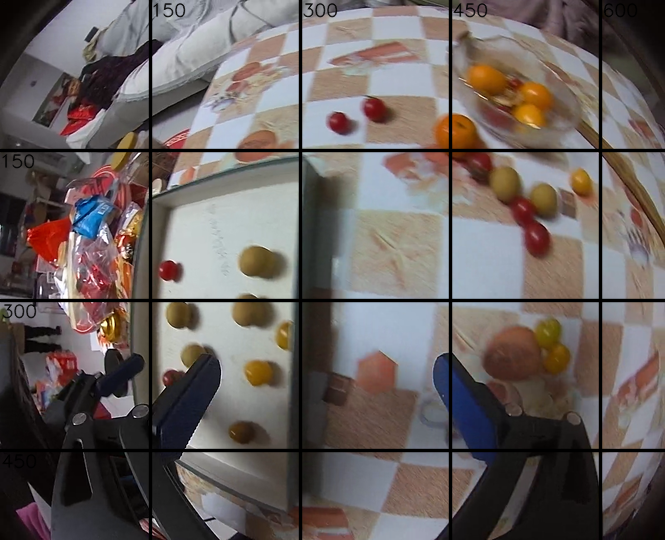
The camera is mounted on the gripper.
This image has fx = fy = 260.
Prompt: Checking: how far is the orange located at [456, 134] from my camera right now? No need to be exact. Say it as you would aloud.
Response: fourteen centimetres

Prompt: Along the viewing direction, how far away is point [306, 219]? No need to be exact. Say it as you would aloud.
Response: eighteen centimetres

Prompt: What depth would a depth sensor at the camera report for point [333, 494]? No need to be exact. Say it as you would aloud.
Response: seventeen centimetres

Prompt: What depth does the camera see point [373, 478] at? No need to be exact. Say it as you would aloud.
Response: sixteen centimetres

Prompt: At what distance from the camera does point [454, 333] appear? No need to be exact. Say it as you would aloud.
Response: sixteen centimetres

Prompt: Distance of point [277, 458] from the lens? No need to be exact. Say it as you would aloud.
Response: nineteen centimetres

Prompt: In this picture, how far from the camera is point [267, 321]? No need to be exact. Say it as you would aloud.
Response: twenty centimetres

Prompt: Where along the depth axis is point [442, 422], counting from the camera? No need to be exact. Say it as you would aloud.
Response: fifteen centimetres

